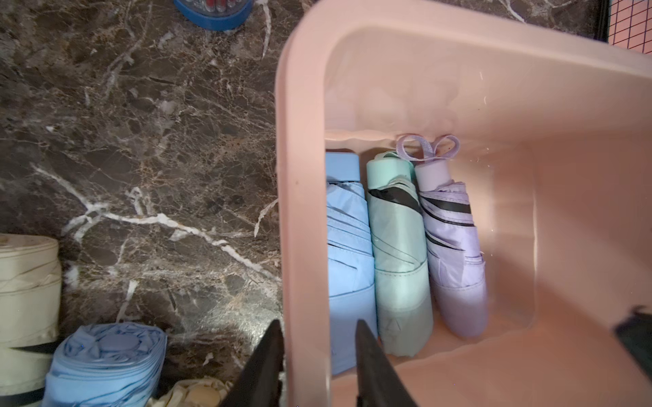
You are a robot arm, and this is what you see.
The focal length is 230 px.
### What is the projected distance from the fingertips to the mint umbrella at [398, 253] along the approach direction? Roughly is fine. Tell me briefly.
Roughly 0.08 m ahead of the tips.

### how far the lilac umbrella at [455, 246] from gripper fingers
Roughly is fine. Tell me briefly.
Approximately 0.16 m.

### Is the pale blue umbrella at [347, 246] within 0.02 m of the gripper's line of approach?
No

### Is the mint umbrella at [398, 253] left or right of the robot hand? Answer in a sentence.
Pretty sure it's right.

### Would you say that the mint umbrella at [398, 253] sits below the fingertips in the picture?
No.

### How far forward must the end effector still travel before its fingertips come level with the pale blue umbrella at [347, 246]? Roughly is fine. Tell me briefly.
Close to 0.08 m.

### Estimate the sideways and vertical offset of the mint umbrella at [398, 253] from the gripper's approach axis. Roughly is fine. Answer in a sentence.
Go 0.06 m to the right and 0.03 m down.

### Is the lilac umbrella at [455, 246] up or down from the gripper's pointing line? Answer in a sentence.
Move down.

